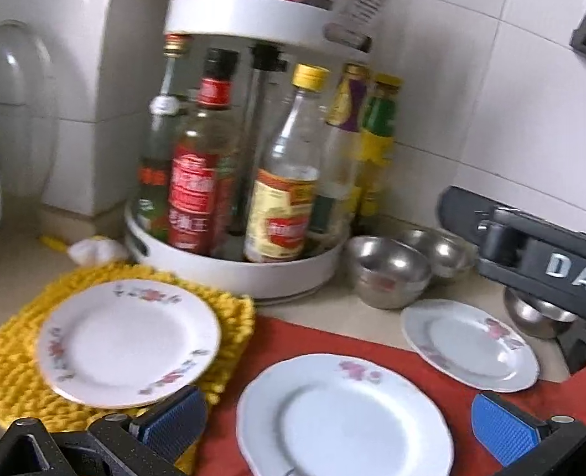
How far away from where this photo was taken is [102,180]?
1.645 ft

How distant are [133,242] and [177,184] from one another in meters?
0.12

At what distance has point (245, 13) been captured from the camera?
343 mm

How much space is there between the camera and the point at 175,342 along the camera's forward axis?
0.36m

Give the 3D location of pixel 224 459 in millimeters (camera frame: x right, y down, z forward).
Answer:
(-54, 161, 272)

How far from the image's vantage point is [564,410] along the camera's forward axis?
361mm

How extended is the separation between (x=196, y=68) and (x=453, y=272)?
42.0 cm

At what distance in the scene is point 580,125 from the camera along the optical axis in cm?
53.0

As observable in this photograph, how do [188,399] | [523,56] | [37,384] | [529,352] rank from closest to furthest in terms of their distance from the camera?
[188,399], [37,384], [529,352], [523,56]

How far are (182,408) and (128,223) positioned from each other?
1.343 ft

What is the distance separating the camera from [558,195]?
0.58 m

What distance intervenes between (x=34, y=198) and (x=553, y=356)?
0.73m

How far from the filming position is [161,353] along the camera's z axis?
344mm

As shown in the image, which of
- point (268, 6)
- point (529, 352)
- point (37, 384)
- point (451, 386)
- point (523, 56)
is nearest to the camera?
point (37, 384)

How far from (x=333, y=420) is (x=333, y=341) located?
115 mm

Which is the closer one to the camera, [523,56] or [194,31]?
[194,31]

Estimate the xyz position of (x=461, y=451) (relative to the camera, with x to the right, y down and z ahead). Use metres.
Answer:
(0.145, 0.184, 0.305)

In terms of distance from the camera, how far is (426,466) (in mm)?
276

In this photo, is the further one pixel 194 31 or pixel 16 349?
pixel 194 31

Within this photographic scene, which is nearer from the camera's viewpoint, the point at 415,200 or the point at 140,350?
the point at 140,350

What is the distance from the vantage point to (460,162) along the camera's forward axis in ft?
2.02

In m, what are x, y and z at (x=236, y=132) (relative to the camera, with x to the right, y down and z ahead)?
(-0.057, -0.106, 0.404)

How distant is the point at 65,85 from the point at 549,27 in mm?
687
